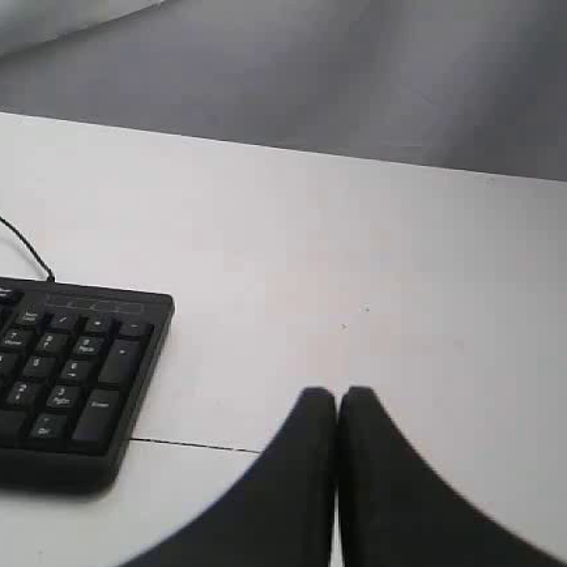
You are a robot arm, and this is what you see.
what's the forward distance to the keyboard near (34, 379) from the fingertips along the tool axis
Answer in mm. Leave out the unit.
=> 190
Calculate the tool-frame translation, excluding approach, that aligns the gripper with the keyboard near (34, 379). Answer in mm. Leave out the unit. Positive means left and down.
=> (146, 84)
